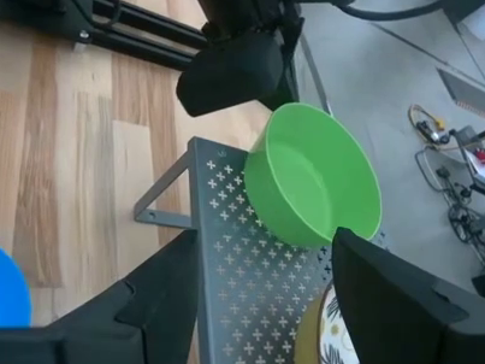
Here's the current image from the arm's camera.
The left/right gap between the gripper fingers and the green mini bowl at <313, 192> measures 61mm to the right.
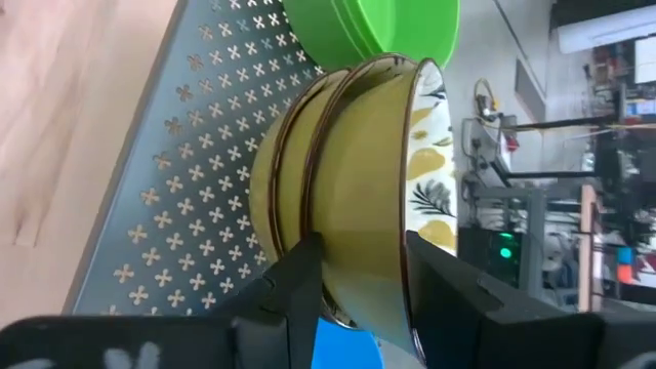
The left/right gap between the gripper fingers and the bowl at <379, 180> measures 3mm to the right.
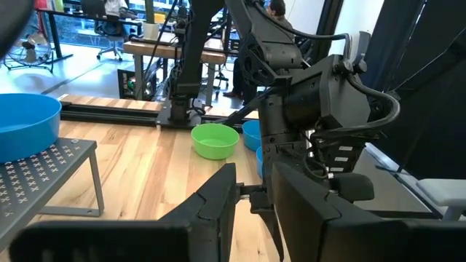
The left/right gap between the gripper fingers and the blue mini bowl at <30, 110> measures 300mm to the left.
